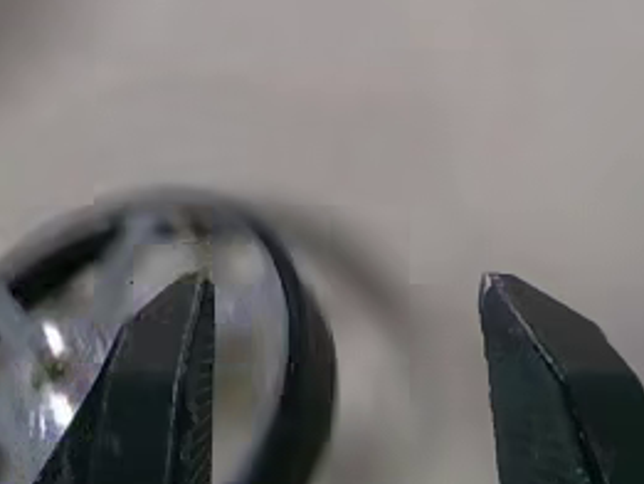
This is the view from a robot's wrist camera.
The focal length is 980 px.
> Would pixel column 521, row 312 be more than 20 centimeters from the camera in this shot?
no
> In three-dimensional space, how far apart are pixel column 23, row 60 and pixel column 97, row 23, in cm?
2.0
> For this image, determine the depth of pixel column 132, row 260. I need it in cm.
16.6
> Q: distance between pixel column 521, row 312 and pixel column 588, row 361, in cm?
1.0
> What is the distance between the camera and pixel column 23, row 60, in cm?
22.1
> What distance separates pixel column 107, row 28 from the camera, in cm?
21.9
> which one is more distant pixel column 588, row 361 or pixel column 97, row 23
pixel column 97, row 23
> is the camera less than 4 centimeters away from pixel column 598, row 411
no
